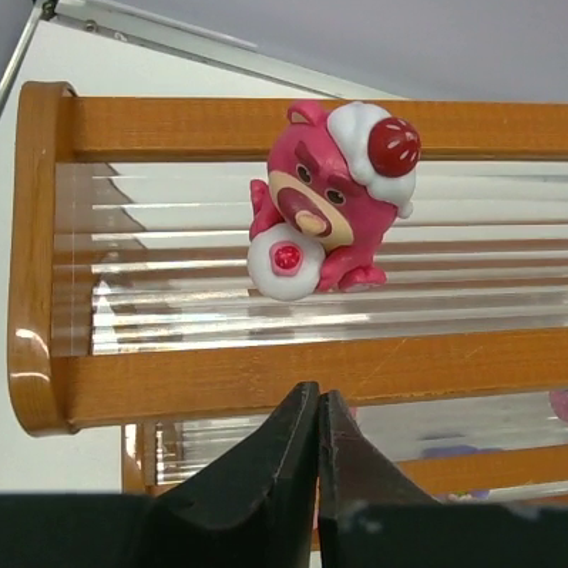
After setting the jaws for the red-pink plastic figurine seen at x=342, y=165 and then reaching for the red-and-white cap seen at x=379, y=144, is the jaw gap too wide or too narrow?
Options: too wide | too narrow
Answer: too wide
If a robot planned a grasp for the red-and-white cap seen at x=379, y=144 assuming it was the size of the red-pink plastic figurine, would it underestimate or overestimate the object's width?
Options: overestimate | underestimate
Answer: overestimate
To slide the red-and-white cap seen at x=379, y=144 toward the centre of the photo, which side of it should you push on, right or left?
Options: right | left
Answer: right
